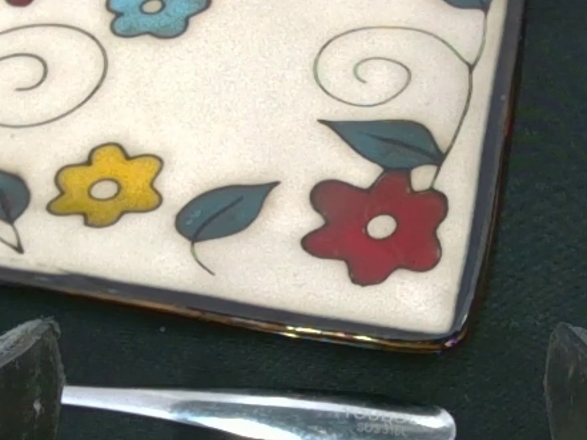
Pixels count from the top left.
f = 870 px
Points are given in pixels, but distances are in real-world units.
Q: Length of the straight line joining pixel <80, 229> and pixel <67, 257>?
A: 1.2 cm
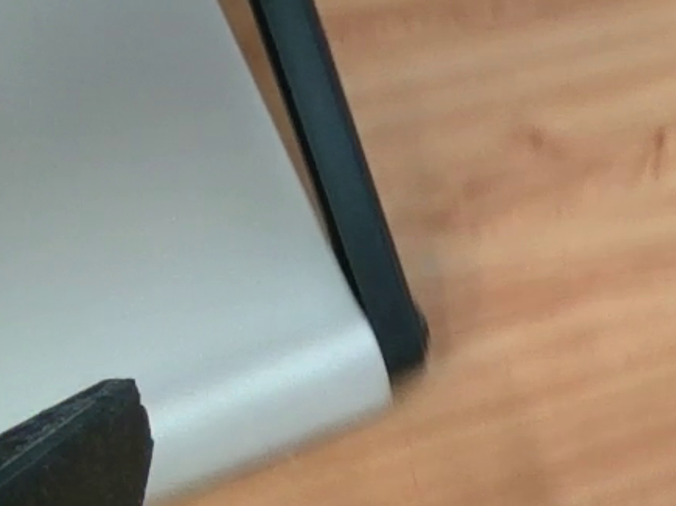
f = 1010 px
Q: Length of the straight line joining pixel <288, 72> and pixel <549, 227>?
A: 10.0 cm
